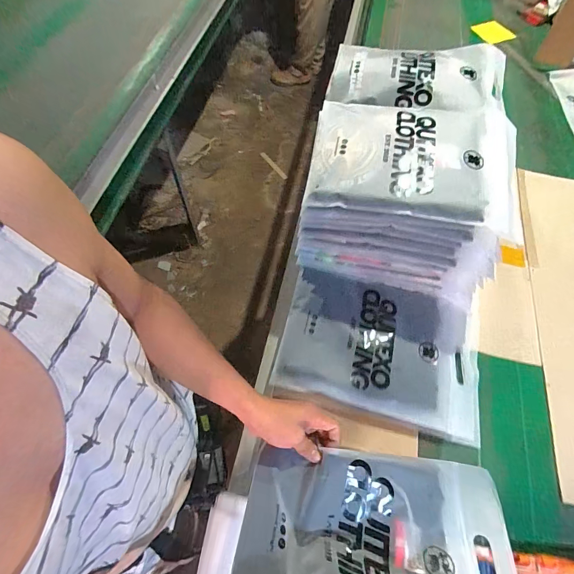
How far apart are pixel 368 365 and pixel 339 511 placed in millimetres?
230

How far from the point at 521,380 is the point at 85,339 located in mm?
710

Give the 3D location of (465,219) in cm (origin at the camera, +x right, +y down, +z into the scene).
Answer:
(27.8, -10.5, 52.5)

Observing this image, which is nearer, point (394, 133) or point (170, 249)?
point (394, 133)

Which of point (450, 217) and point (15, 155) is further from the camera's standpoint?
point (450, 217)

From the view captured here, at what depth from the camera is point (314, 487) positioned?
439 mm

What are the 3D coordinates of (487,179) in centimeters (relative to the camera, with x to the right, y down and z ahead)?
(32.4, -17.3, 54.4)

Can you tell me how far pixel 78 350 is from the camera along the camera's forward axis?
9.78 inches

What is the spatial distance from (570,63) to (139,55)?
1.523 m

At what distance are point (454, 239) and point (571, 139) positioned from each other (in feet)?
2.478

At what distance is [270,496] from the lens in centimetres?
42.2

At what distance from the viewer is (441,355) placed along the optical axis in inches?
24.13

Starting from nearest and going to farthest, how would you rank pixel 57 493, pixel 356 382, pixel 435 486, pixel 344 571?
pixel 57 493, pixel 344 571, pixel 435 486, pixel 356 382

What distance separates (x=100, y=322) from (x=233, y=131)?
2.115 meters

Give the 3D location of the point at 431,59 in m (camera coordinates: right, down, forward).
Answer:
(0.301, -0.476, 0.703)

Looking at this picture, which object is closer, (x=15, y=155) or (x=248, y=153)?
(x=15, y=155)

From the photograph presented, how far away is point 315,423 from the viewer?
45.4 cm

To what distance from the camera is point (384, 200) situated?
21.16 inches

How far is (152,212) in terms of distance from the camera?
164.5cm

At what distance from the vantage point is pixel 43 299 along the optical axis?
0.738 ft

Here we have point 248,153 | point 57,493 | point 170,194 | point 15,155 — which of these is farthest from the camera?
point 248,153

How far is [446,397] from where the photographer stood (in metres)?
0.589

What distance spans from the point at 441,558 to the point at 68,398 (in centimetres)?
47.3
